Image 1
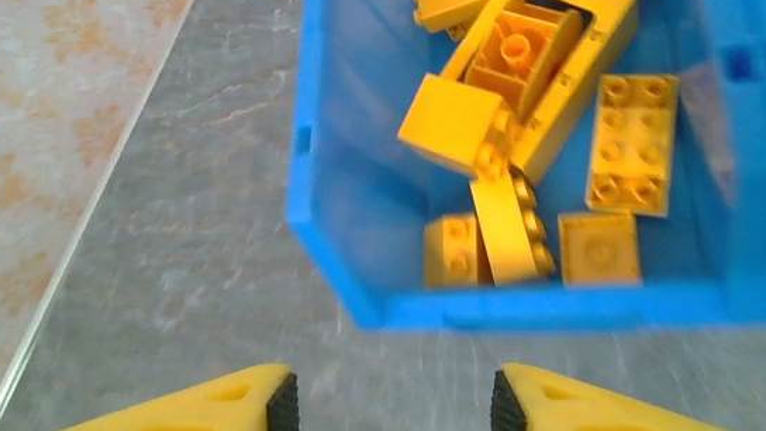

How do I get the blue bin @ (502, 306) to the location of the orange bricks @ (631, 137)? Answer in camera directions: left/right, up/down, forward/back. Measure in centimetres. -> right by 6.3, then up by 6.8, then forward by 2.9
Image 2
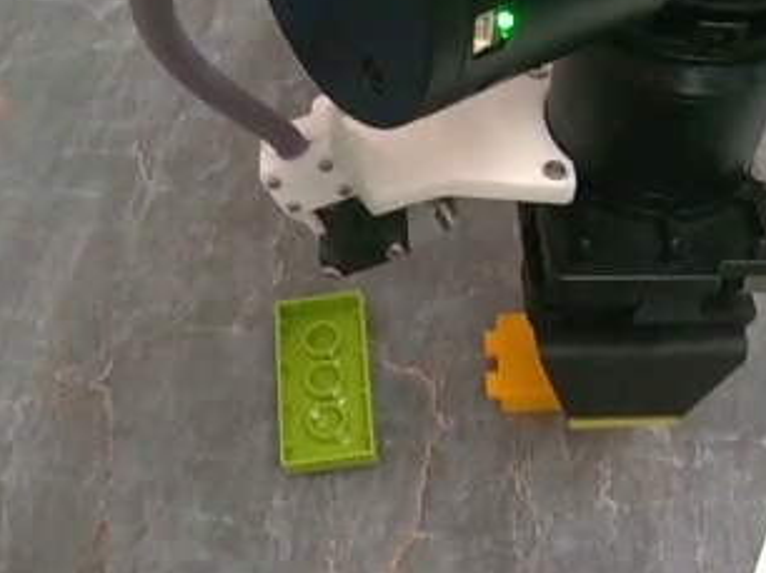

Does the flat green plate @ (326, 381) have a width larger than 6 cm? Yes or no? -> No.
